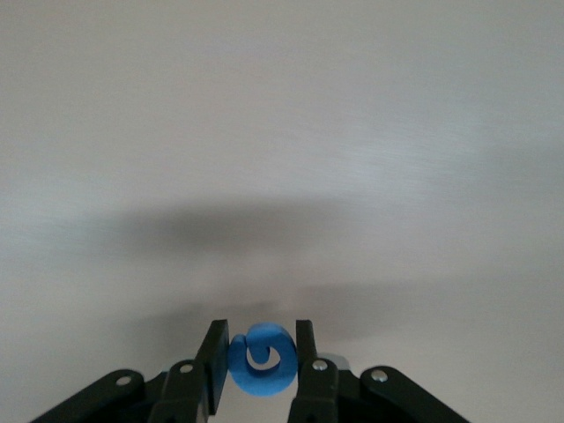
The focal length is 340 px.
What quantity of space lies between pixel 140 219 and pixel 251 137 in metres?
0.082

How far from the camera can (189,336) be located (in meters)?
0.204

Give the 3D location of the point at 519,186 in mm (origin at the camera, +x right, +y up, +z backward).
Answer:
(135, 15, -193)

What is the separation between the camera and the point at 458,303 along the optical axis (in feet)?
0.648

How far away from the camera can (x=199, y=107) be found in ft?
0.644

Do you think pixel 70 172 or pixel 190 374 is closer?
pixel 190 374

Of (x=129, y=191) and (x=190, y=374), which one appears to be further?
(x=129, y=191)

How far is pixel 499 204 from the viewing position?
0.194 metres

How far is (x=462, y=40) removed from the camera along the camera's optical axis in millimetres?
190

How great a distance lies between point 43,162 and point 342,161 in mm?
176

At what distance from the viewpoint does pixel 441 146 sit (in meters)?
0.193

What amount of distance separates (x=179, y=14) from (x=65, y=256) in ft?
0.516

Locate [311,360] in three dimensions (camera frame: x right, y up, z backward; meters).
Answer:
(0.010, -0.052, -0.119)

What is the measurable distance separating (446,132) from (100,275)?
219 millimetres

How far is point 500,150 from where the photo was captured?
0.192 metres

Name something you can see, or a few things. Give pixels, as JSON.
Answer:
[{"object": "blue curled letter", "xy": [261, 364]}]

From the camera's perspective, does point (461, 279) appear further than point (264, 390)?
Yes

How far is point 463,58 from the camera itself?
7.48 inches
